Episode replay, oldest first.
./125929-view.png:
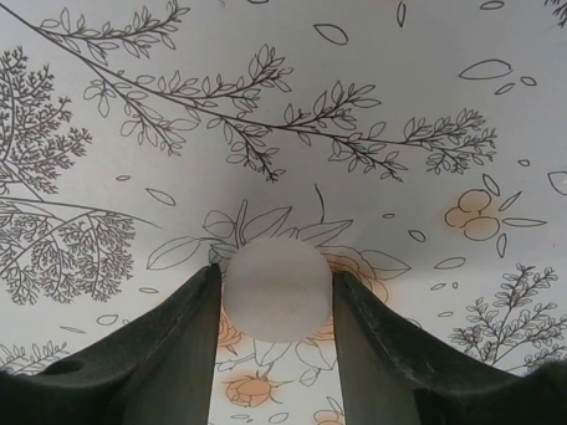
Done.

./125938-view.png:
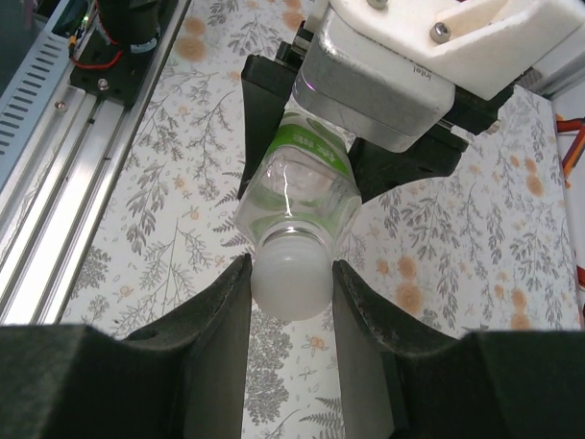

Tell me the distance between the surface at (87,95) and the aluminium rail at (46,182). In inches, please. approx 4.5 inches
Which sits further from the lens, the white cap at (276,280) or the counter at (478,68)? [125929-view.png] Looks like the white cap.
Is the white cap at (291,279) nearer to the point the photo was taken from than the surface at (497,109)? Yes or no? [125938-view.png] No.
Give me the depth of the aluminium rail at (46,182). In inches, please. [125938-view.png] Estimated at 15.2 inches.
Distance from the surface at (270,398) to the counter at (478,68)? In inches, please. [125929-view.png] They're about 5.4 inches apart.
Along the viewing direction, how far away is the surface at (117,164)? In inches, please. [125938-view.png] Looks like 16.4 inches.
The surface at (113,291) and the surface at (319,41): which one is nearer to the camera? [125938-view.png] The surface at (319,41), it seems.
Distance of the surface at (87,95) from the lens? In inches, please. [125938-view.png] Somewhere near 17.0 inches.
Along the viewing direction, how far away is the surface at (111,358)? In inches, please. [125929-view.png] Roughly 3.1 inches.
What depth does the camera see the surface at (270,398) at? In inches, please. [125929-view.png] The depth is 7.3 inches.
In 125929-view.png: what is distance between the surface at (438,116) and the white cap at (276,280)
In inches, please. It's about 2.4 inches.
